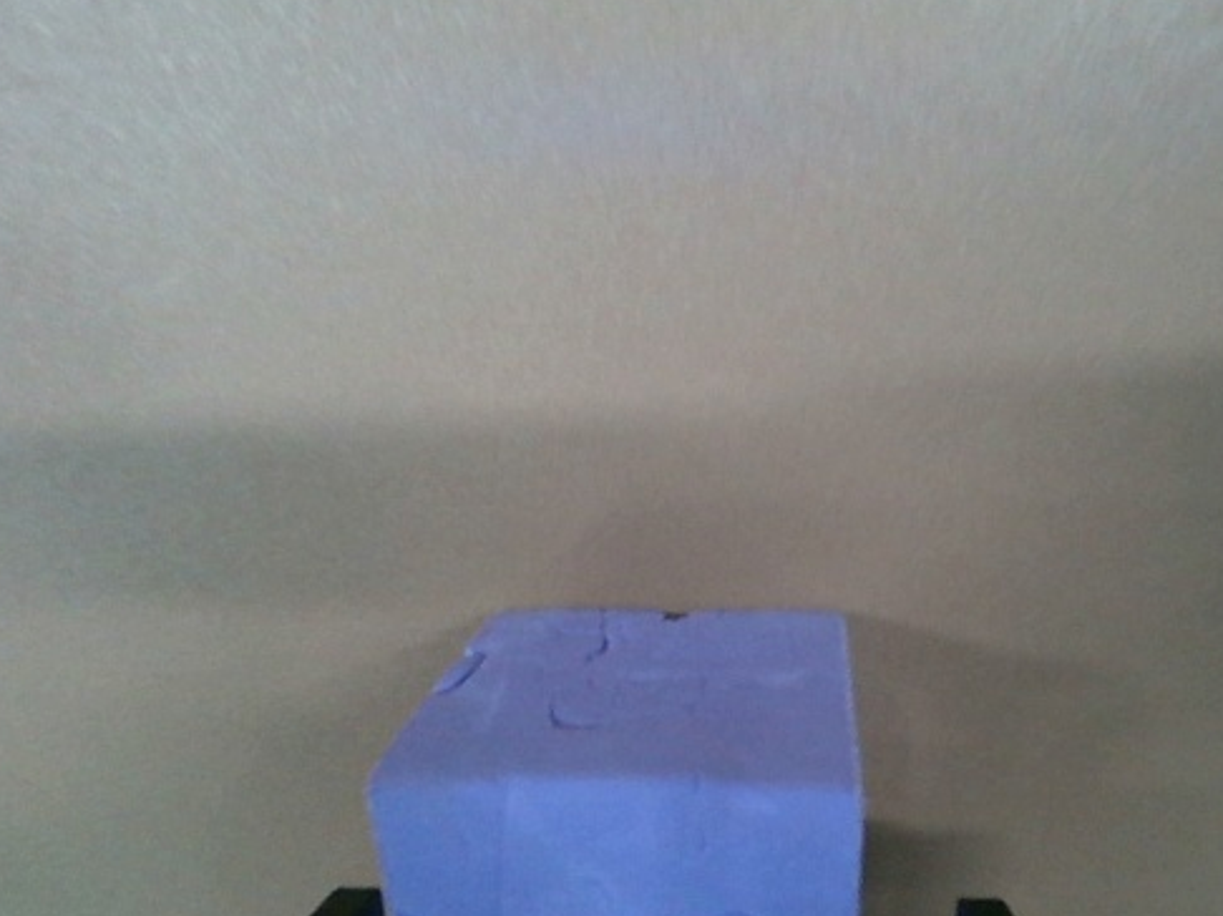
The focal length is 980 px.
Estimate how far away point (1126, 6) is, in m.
0.13
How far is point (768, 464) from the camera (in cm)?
15.6
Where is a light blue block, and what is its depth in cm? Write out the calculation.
Pixel: (615, 801)
Edges: (386, 887), (856, 887)
Apparent size = 856 - 386 = 470 px
Actual size ≈ 5.7 cm
Distance = focal length * actual size / apparent size = 980 * 5.7 / 470 = 11.9 cm
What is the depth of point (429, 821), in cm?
11.6
